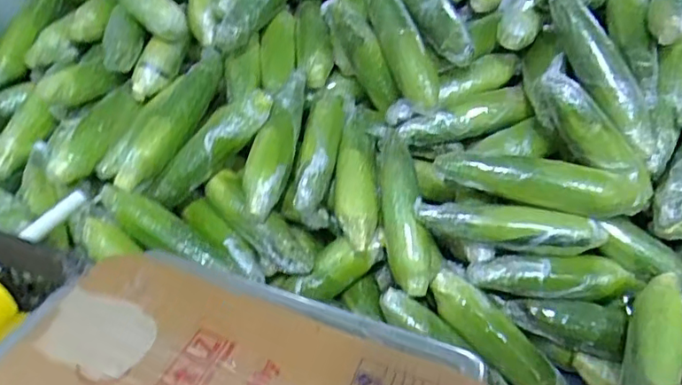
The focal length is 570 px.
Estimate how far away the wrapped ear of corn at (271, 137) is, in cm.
73.8
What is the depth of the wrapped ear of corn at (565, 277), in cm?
68.8
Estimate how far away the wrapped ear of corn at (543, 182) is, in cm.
68.2
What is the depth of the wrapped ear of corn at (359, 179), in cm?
75.0
